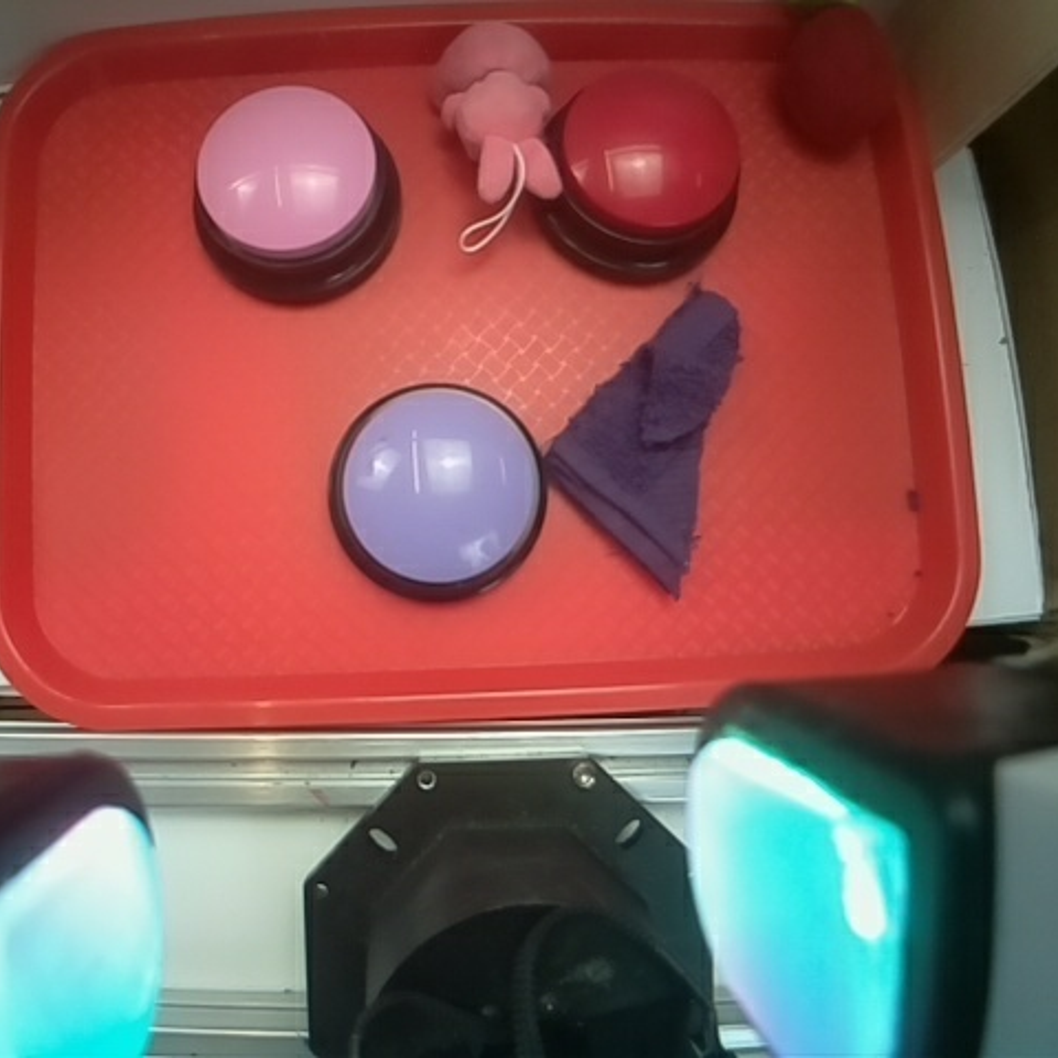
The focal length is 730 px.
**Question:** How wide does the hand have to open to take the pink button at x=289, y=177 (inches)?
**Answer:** 2.8 inches

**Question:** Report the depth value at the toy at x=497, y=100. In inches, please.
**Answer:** 10.9 inches

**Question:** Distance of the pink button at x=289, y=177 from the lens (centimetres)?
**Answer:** 27.5 centimetres

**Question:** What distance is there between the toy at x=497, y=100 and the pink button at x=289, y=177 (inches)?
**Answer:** 3.4 inches

